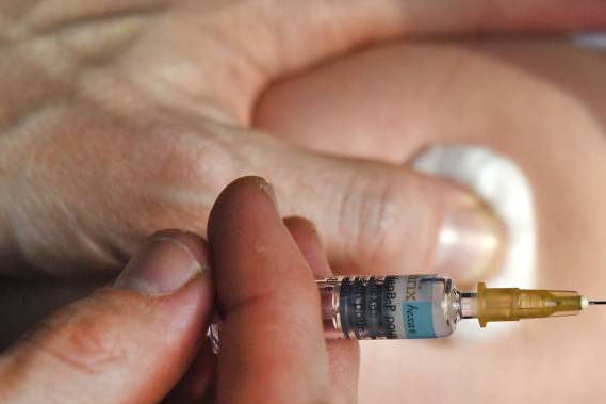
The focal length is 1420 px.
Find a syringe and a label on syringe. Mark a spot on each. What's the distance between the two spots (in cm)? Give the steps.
Syringe: pixel (435, 304), depth ≈ 24.9 cm
Label on syringe: pixel (393, 307), depth ≈ 24.9 cm
Gap across the image ≈ 0.7 cm
Depth gap = 24.9 - 24.9 = 0.0 cm
Distance = sqrt(gap across the image^2 + depth gap^2) = sqrt(0.7^2 + 0.0^2) = 0.7 cm
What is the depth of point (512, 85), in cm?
31.4
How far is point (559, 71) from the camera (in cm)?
32.0
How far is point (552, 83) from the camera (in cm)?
31.6
